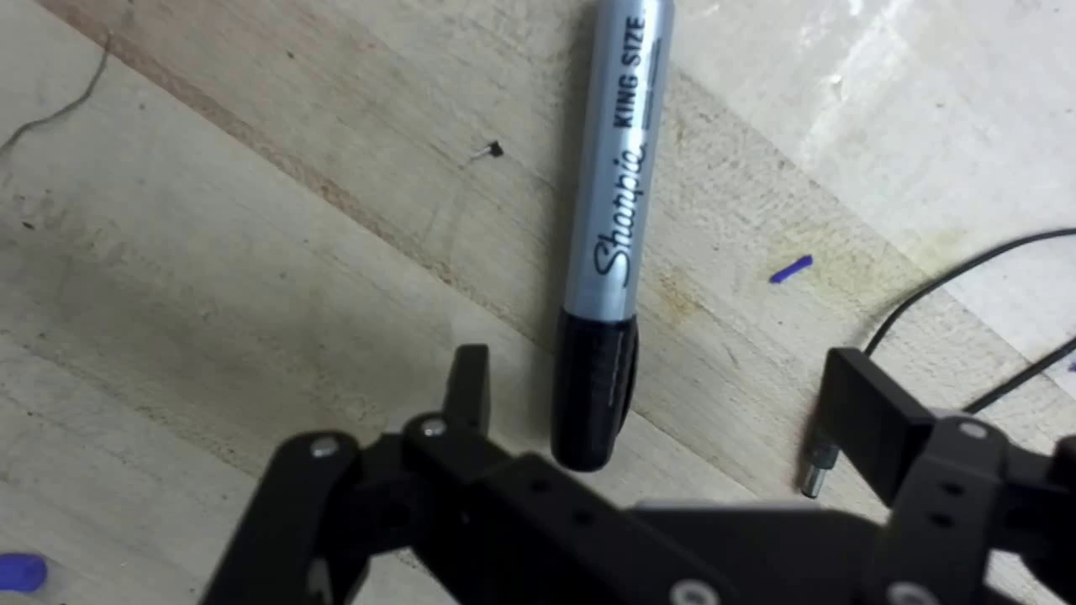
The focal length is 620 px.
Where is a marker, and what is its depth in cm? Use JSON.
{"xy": [633, 30], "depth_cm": 15.7}
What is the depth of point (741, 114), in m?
0.183
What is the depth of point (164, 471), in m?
0.204
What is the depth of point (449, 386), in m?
0.131
